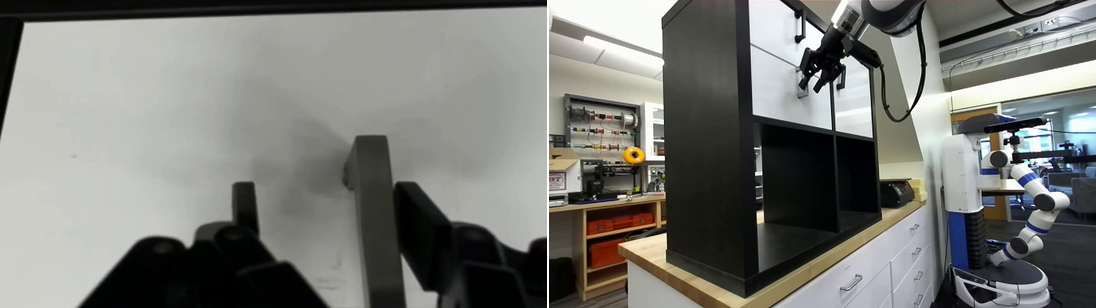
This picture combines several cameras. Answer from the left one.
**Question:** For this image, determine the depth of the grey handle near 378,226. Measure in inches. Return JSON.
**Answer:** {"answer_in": 6.3}

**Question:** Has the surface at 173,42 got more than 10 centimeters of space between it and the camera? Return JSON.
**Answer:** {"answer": true}

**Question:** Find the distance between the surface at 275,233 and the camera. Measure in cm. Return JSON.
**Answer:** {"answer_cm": 18.9}

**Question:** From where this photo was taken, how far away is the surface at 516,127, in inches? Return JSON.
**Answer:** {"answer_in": 7.9}

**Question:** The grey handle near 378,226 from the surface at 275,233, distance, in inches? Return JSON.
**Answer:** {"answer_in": 1.8}

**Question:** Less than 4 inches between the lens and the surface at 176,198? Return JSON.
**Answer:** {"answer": false}

